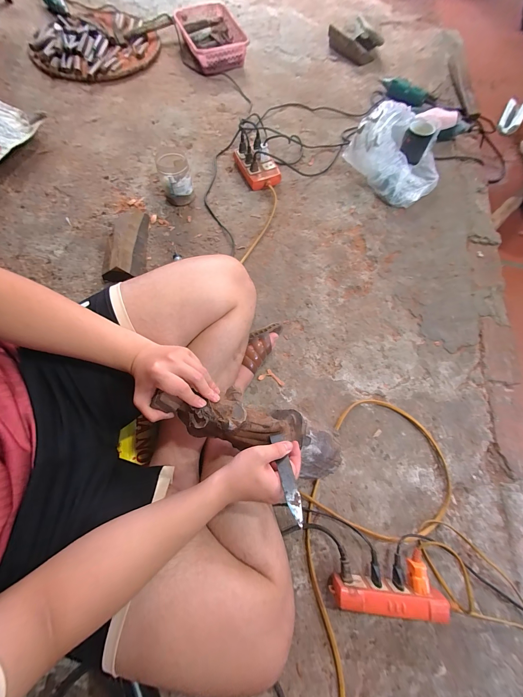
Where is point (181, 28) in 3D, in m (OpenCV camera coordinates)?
(-0.301, -1.209, 0.994)

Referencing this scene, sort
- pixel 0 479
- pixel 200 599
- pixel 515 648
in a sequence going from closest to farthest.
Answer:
pixel 0 479 → pixel 200 599 → pixel 515 648

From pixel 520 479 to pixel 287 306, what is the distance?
25.48 inches

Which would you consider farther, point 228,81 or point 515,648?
point 228,81

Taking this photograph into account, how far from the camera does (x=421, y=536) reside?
1.684ft

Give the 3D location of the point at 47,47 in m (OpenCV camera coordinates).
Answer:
(-0.743, -1.044, 0.911)

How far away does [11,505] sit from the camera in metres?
0.283

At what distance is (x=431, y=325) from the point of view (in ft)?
2.271

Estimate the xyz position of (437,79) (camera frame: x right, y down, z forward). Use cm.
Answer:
(64.6, -98.5, 96.3)

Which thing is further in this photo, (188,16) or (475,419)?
(188,16)

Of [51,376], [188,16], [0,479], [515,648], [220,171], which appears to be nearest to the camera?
[0,479]

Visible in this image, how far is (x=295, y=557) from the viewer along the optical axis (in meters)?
0.524

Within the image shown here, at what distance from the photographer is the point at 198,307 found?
1.450 feet

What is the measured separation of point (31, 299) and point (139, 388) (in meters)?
0.175

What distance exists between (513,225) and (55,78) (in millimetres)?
1665

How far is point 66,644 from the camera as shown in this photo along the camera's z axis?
0.273 meters

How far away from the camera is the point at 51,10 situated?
3.304 ft

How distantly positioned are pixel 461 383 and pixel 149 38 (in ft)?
5.316

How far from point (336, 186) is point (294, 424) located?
0.790m

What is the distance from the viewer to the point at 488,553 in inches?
20.58

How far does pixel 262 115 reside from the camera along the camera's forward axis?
96.0 cm

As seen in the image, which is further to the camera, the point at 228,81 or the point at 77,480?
the point at 228,81

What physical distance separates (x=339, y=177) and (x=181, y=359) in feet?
2.790
